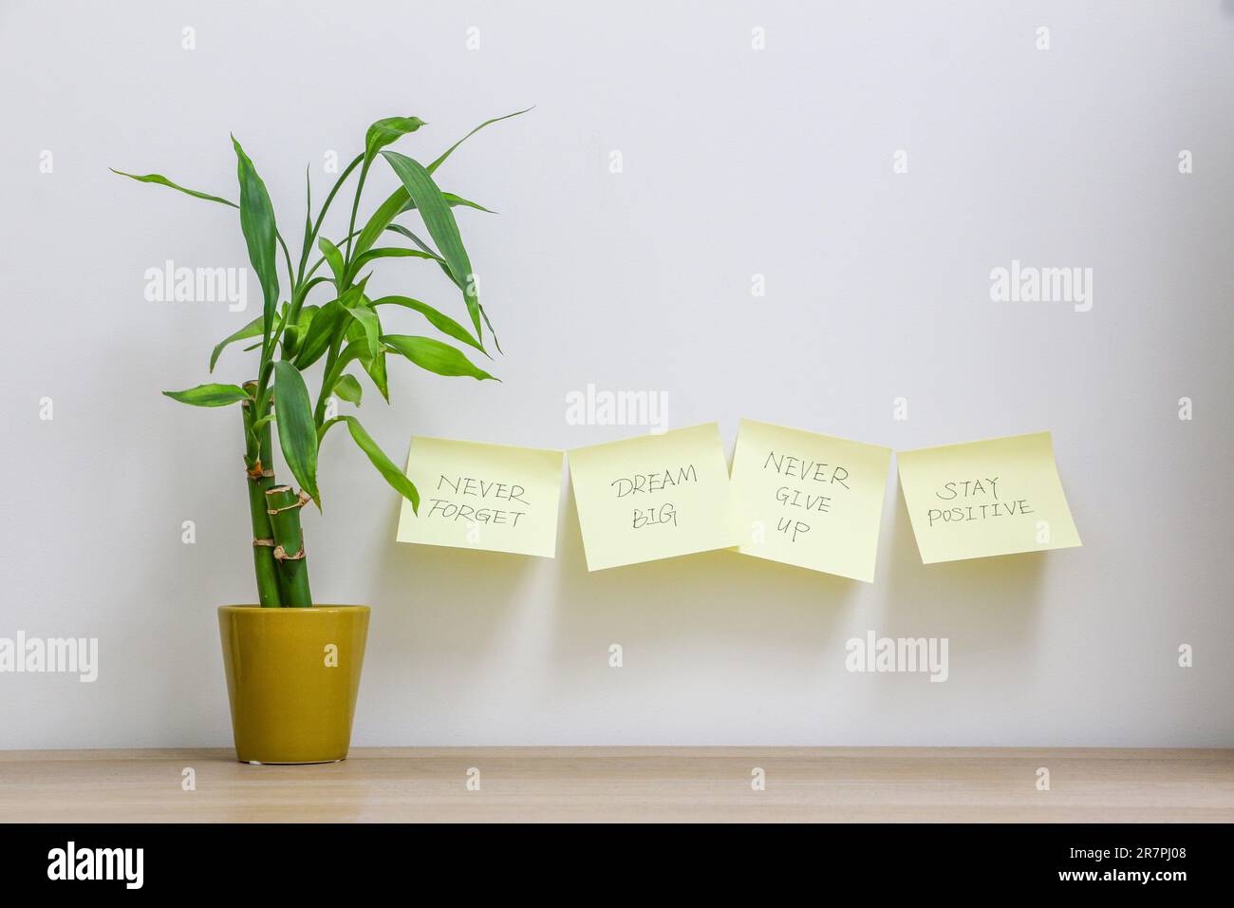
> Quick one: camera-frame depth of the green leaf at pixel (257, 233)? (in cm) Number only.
72
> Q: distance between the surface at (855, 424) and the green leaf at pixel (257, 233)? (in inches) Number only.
13
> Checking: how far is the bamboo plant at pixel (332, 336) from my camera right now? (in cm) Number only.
72
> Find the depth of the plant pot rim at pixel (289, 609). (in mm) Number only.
710
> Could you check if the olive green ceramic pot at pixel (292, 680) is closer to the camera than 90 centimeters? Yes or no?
Yes.
